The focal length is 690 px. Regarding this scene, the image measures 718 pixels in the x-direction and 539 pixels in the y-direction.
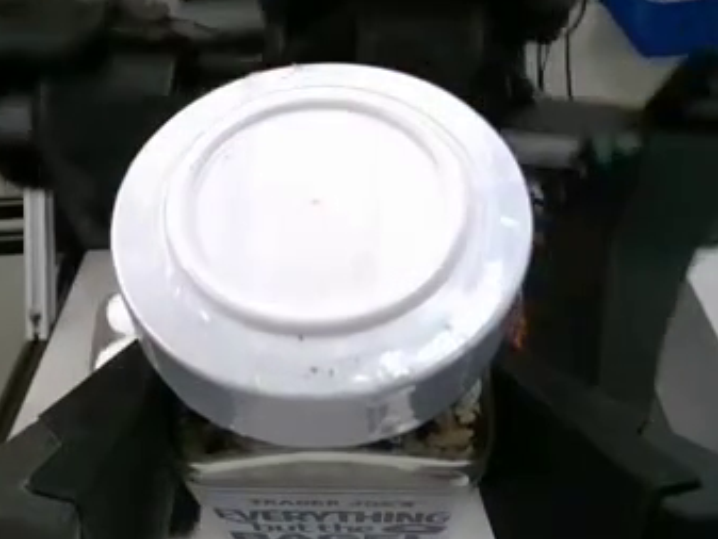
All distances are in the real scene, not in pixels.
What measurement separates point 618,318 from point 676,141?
36 millimetres

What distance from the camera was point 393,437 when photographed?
8.8 cm

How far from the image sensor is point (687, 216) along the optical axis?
14.5cm

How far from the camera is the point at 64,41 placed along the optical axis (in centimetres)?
12.5

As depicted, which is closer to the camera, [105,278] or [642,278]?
[642,278]

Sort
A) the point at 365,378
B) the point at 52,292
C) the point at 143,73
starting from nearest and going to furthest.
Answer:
1. the point at 365,378
2. the point at 143,73
3. the point at 52,292

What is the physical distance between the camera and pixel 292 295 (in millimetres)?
73

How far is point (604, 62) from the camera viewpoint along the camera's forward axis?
240.0 cm

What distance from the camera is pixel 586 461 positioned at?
2.98 inches

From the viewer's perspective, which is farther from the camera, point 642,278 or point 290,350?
point 642,278

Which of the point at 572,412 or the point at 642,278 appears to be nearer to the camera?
the point at 572,412

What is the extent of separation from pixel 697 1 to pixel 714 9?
0.054 metres

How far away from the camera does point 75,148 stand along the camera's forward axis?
5.41 inches

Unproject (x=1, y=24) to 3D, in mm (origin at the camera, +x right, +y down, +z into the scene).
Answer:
(-70, -48, 125)

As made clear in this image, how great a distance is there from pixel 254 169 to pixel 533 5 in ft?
0.309

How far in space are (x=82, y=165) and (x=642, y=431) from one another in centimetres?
11.5

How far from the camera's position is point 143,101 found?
0.132m

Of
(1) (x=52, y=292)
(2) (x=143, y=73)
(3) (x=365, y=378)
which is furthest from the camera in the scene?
(1) (x=52, y=292)

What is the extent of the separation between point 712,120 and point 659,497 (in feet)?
0.346

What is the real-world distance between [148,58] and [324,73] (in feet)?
0.202

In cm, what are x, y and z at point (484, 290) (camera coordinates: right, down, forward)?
(1.3, 0.2, 7.6)

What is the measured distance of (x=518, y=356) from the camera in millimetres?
100

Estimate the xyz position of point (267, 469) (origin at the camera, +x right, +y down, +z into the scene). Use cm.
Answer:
(-1.2, 2.6, 8.8)
